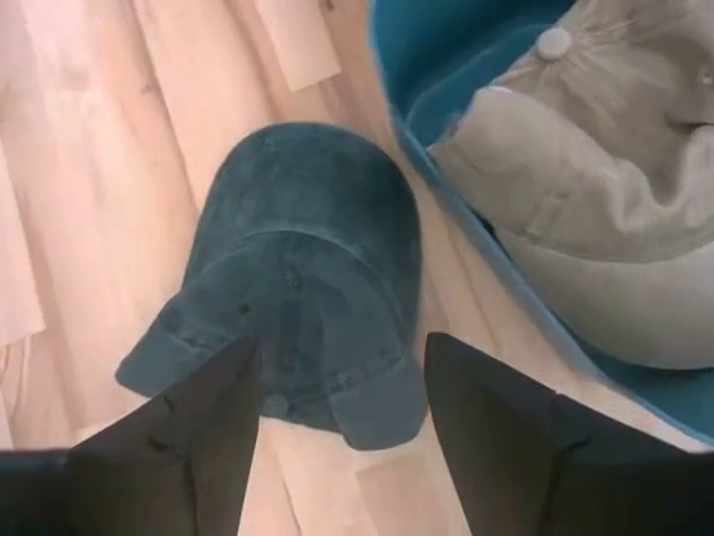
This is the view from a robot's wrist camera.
Poking the beige hat so it moves away from the image's vertical centre line: right or left side?
left
Does moving the top button @ column 555, row 42 leftward, as the camera sees it, eat into the gap between it and the tan brim?
no
A scanner reads this picture one horizontal line at a time, beginning with the top line. Which of the top button @ column 555, row 42 or the tan brim does it reach first?
the top button
Tap the top button @ column 555, row 42 on its right side, camera view. Does the top button @ column 555, row 42 end up farther or closer, relative to the tan brim?
farther
Which way, right or left, should the robot turn its wrist to bring the beige hat to the middle of the picture?
right
